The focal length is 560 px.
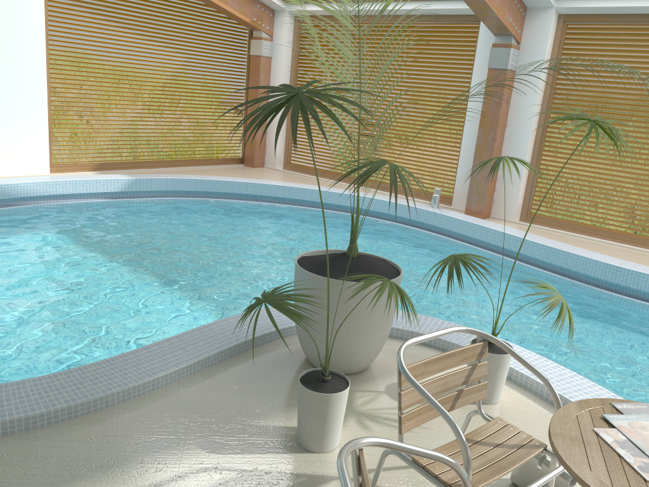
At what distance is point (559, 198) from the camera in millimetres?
15211

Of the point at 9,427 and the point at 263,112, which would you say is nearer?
the point at 263,112

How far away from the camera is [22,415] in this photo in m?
2.60

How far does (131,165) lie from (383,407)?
8025 mm

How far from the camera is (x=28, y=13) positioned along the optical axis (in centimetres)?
786

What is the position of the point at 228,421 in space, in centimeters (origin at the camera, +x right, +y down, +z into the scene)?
(-49, 90, 284)

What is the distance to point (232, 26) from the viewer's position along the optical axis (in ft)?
36.8

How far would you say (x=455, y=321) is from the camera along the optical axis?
202 inches

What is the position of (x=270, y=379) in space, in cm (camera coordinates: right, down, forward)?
(-31, 80, 329)

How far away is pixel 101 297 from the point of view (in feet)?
16.0

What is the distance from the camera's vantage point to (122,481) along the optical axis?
235cm

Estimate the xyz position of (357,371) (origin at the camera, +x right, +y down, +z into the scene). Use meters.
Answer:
(0.20, 0.78, 3.44)

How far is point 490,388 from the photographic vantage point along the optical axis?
10.6ft

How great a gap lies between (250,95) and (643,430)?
34.2 ft

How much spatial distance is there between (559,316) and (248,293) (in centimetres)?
310

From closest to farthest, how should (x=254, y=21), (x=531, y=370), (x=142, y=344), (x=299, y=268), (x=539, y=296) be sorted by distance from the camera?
(x=531, y=370) < (x=299, y=268) < (x=142, y=344) < (x=539, y=296) < (x=254, y=21)

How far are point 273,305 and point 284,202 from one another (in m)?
7.12

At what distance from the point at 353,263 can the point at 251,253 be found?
11.2 feet

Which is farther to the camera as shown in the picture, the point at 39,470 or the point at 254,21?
the point at 254,21

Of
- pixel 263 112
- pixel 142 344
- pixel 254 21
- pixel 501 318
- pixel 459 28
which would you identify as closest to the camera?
pixel 263 112

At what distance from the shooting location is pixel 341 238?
7.68 m

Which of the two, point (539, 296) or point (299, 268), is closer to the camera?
point (299, 268)

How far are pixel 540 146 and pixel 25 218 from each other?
7.19 m
